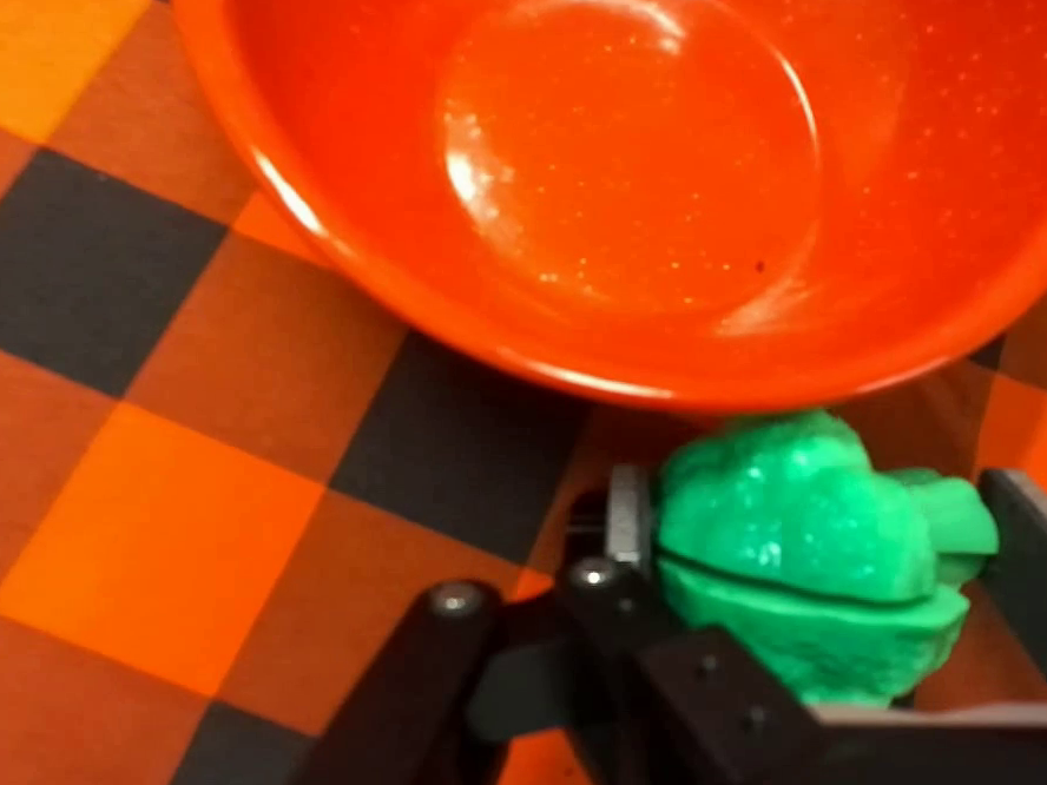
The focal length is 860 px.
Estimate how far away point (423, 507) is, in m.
0.168
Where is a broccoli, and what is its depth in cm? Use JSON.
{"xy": [804, 502], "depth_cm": 13.5}
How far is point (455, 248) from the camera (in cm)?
17.6
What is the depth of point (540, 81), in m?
0.196
